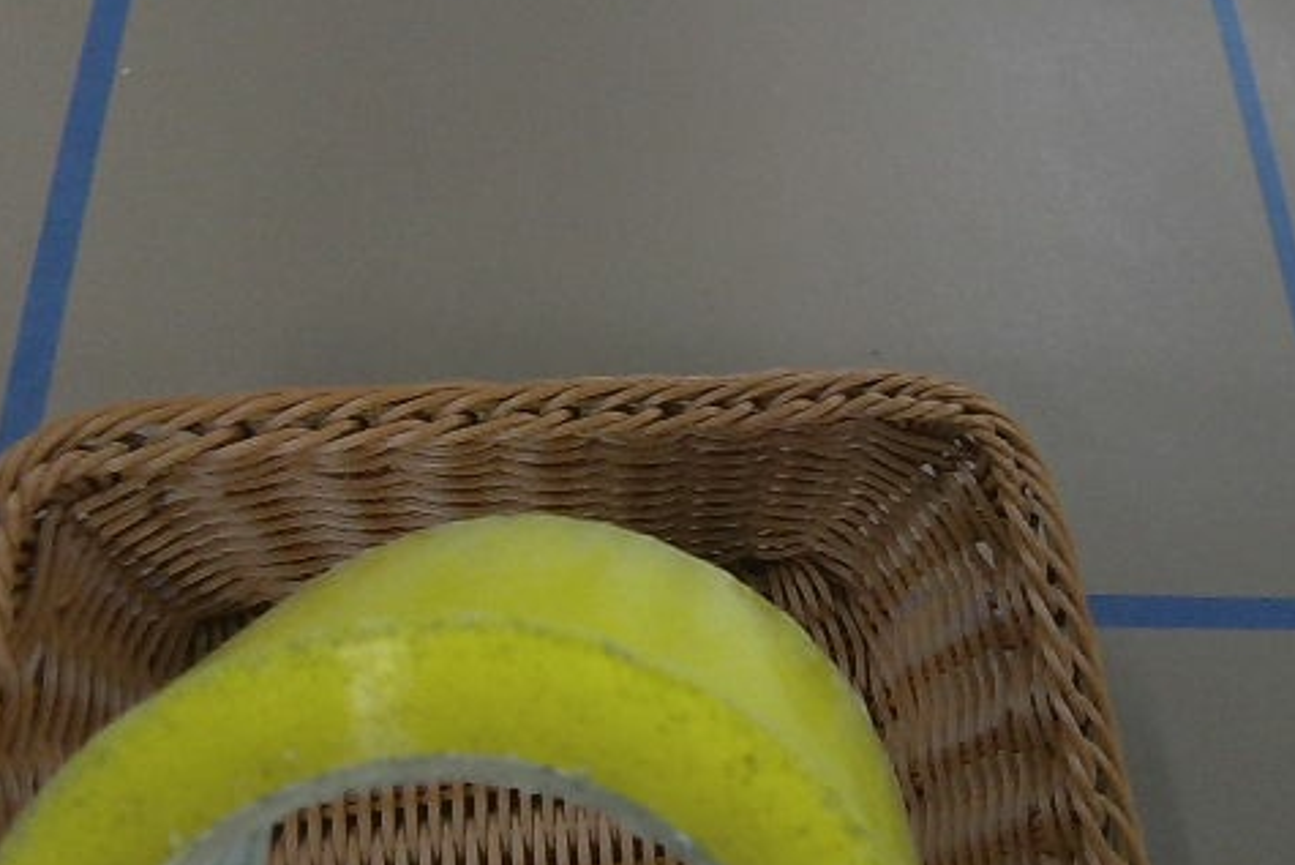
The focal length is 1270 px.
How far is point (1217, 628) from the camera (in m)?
0.389
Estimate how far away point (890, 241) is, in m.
0.422
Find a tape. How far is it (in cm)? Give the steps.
Location: (576, 661)
Edge pixels: (72, 759), (887, 759)
Apparent span = 887 - 72 = 815 px
Actual span: about 8.5 cm
Distance from the camera = focal length * actual span / apparent span = 1270 * 8.5 / 815 = 13.2 cm
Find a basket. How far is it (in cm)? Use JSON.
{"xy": [884, 506], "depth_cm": 33.9}
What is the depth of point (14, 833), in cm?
12.4
